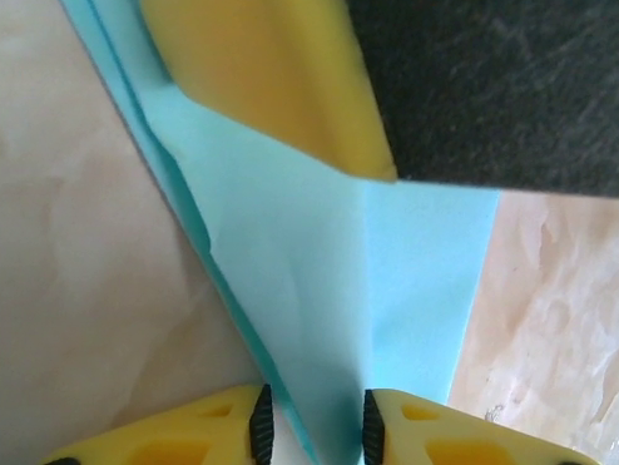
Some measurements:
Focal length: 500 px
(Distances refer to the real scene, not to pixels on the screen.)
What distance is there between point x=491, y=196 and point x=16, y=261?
109mm

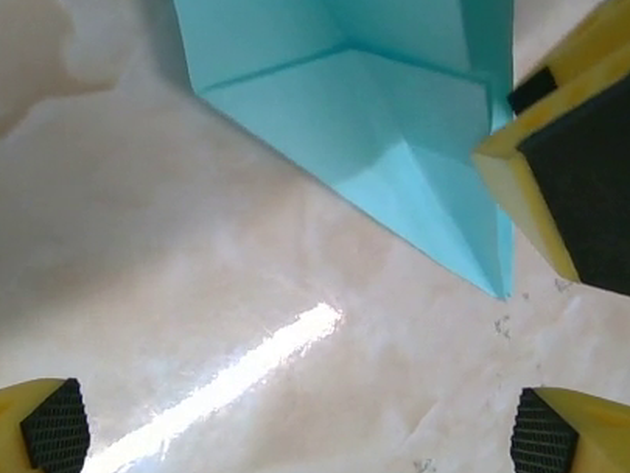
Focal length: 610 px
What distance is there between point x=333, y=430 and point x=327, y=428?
2mm

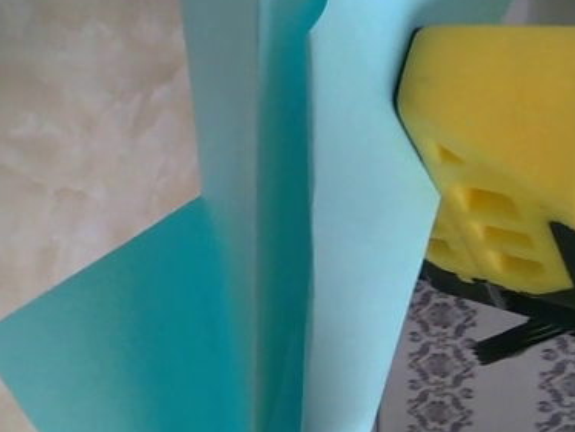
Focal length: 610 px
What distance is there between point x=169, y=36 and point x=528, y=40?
233mm

